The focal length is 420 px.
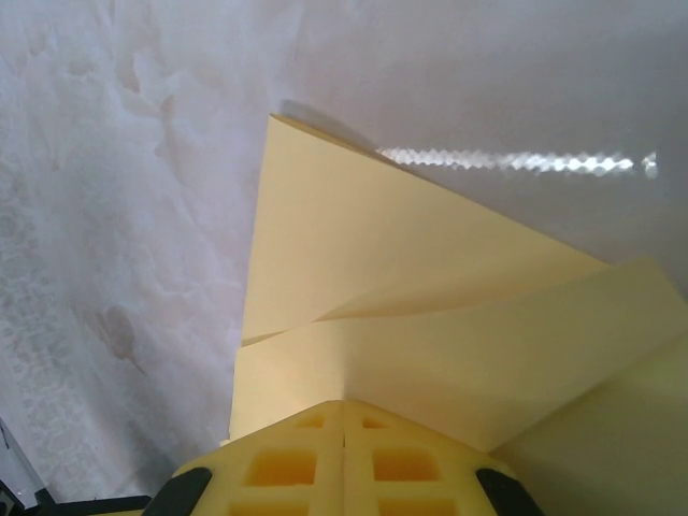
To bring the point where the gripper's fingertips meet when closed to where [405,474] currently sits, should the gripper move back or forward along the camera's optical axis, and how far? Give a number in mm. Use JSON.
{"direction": "back", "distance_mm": 22}

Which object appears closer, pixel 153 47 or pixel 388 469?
pixel 388 469

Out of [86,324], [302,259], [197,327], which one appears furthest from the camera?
[86,324]

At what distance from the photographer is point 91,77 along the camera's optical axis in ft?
0.441

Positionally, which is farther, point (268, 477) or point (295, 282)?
point (295, 282)

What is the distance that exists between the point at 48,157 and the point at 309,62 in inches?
6.29

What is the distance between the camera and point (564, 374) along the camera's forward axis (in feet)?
0.199

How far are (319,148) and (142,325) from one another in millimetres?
116

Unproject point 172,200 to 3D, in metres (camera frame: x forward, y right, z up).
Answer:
(0.121, -0.049, 0.018)

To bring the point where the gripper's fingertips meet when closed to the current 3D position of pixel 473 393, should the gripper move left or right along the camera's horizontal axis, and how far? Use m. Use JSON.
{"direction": "right", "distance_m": 0.021}

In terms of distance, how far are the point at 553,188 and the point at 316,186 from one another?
4.3 cm

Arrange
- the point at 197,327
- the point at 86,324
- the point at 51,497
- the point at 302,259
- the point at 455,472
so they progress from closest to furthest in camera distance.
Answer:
the point at 455,472 → the point at 302,259 → the point at 197,327 → the point at 86,324 → the point at 51,497

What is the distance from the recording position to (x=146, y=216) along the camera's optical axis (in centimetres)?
13.4

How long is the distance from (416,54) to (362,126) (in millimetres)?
15

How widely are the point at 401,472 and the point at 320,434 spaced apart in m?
0.015

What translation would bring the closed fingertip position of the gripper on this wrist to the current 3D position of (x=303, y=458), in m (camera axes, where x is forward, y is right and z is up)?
(-0.023, -0.007, 0.003)

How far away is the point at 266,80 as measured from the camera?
0.278 ft

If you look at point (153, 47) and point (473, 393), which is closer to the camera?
point (473, 393)

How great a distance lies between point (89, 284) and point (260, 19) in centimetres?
15.5

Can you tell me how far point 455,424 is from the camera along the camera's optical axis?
0.248 ft

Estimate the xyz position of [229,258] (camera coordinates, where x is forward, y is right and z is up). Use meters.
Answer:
(0.109, -0.030, 0.001)

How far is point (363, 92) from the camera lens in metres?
0.071

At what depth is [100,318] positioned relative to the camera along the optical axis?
0.190 m

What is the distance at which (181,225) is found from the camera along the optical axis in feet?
0.398

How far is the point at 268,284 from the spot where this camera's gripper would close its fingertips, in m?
0.036

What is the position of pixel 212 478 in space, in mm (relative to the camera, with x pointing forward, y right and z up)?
(61, -19, -31)

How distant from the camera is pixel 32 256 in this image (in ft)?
0.792
